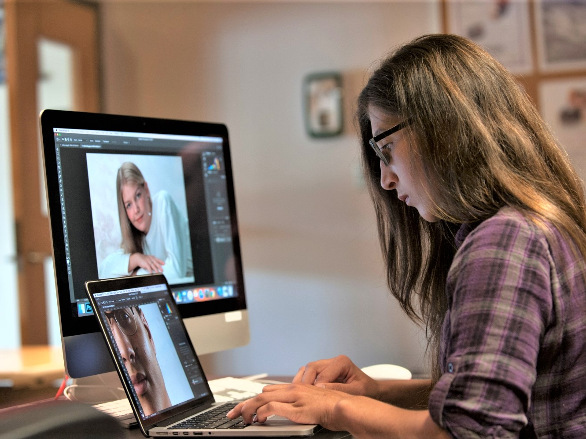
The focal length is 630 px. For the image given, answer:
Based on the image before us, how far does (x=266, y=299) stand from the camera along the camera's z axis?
3.37m

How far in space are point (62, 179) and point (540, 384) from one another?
2.58 feet

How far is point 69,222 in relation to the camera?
105 cm

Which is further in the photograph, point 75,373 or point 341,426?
point 75,373

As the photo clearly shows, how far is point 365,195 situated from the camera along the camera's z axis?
3.18m

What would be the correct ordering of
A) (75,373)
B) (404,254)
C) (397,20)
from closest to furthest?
(75,373), (404,254), (397,20)

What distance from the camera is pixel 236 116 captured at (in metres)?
3.42

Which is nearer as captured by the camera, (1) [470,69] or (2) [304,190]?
(1) [470,69]

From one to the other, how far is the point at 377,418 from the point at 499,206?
309mm

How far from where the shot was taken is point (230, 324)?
129cm

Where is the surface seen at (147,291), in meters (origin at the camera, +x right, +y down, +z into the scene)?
(-0.24, 0.12, 1.04)

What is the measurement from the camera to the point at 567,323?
2.48 feet

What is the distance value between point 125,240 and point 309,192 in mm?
2181

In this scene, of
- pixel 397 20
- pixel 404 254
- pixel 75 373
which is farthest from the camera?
pixel 397 20

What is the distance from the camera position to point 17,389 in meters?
2.38

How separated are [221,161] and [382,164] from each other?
0.44 meters

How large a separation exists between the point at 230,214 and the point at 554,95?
6.98 feet

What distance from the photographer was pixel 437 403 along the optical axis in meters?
0.70

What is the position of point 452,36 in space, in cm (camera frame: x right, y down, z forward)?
(24, -28, 96)

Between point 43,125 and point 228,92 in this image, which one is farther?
point 228,92

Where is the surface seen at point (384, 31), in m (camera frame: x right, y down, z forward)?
(0.45, -0.93, 3.14)

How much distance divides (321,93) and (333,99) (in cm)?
8

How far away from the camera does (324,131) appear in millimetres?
3240
